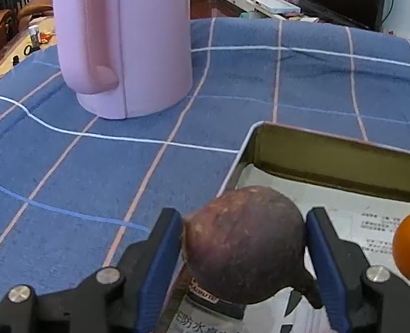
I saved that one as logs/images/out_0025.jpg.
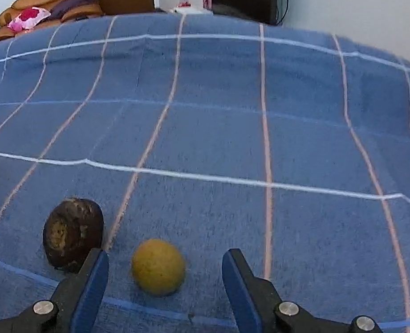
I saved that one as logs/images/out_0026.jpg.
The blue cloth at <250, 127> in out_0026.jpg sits 22.6 centimeters from the camera.
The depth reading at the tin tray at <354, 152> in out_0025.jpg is 19.7 centimeters.
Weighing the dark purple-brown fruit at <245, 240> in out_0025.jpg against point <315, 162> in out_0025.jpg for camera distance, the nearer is the dark purple-brown fruit at <245, 240> in out_0025.jpg.
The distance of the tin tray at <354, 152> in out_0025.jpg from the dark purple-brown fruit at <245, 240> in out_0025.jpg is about 13.7 centimeters.
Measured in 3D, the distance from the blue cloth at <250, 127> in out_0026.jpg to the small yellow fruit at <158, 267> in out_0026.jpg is 14.8 centimeters.
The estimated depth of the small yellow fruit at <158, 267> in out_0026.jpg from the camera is 11.5 centimeters.
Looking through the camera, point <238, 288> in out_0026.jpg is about 9.2 centimeters away.
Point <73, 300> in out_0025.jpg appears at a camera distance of 7.6 centimeters.
